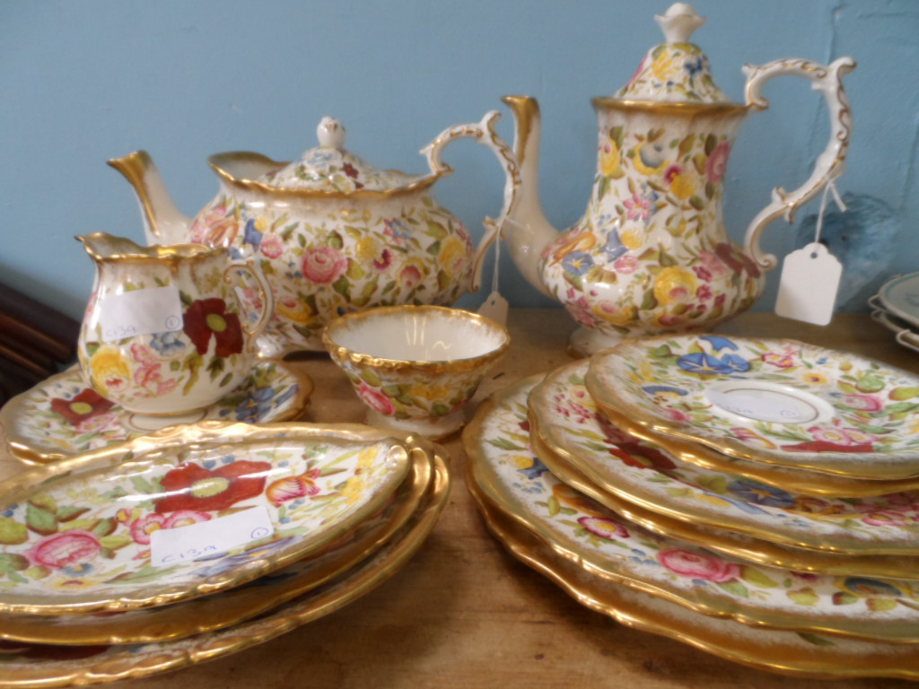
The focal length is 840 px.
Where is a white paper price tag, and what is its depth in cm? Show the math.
Pixel: (208, 536)
Opposite edges: (150, 553), (270, 520)
Size in the image = √((270 - 150)² + (553 - 520)²) = 124 px
Physical size ≈ 5.7 cm
Depth = focal length · physical size / size in the image = 840 · 5.7 / 124 = 38.6 cm
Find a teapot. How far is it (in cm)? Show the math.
Pixel: (329, 230)
Opposite edges: (144, 219), (494, 238)
Size in the image = √((494 - 144)² + (238 - 219)²) = 351 px
Physical size ≈ 22.2 cm
Depth = focal length · physical size / size in the image = 840 · 22.2 / 351 = 53.1 cm
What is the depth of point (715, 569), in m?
0.348
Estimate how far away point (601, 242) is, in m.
0.547
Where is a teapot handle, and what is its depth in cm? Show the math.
Pixel: (825, 160)
Opposite edges: (773, 266), (818, 65)
Size in the image = √((818 - 773)² + (266 - 65)²) = 206 px
Physical size ≈ 12.6 cm
Depth = focal length · physical size / size in the image = 840 · 12.6 / 206 = 51.4 cm
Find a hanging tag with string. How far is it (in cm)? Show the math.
Pixel: (810, 275)
Opposite edges: (801, 319), (833, 182)
Size in the image = √((833 - 801)² + (319 - 182)²) = 141 px
Physical size ≈ 9.4 cm
Depth = focal length · physical size / size in the image = 840 · 9.4 / 141 = 56.0 cm
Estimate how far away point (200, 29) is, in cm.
66.3
